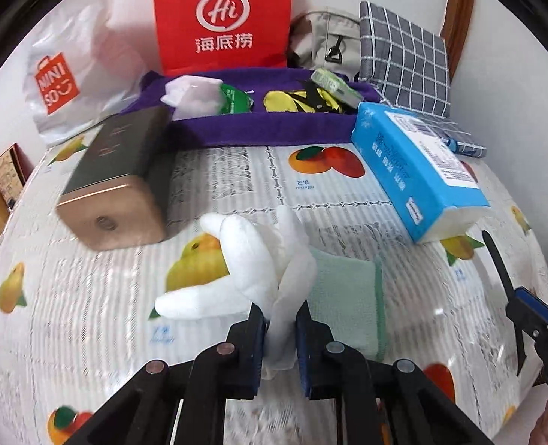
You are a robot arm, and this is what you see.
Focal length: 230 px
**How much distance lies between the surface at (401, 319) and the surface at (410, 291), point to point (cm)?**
2.5 cm

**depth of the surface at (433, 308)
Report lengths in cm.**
14.2 cm

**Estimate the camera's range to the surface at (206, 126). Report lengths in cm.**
22.0 cm

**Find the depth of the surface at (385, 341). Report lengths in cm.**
12.3 cm

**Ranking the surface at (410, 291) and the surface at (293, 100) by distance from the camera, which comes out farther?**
the surface at (293, 100)

